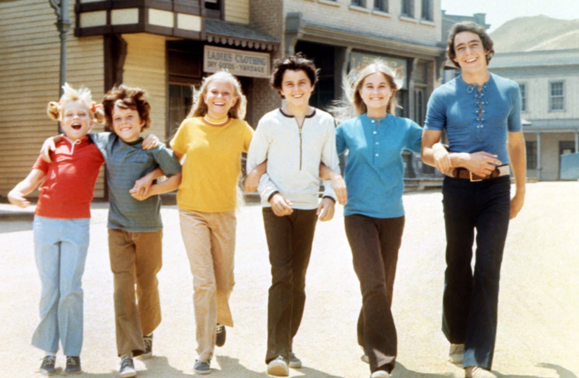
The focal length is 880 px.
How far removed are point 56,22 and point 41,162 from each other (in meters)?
11.6

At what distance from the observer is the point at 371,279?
5227 mm

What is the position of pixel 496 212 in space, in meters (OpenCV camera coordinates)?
(1.24, 0.14, 5.31)

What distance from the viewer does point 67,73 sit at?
19.4m

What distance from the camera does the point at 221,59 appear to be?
790 inches

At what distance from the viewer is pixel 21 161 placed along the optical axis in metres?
19.7

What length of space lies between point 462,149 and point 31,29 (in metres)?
16.3

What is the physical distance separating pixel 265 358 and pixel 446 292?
1.22 meters

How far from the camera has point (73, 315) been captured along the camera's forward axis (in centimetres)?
558

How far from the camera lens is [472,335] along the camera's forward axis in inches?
204

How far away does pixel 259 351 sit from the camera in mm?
6061

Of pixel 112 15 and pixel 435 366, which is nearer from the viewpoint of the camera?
pixel 435 366

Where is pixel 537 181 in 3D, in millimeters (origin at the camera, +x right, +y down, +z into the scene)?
(9346, -274, 33231)

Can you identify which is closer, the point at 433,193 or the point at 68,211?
the point at 68,211

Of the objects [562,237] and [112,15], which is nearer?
[562,237]

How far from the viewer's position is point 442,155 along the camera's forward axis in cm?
518

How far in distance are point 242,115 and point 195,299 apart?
4.14ft

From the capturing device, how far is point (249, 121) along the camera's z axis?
856 inches

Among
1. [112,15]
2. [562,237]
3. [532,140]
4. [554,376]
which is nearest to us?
[554,376]

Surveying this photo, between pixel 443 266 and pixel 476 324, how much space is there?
3.81 m

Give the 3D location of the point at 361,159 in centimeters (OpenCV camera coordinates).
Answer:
(45, -18, 543)

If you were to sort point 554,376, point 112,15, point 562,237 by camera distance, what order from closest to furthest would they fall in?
1. point 554,376
2. point 562,237
3. point 112,15

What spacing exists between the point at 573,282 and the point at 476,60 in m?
3.72
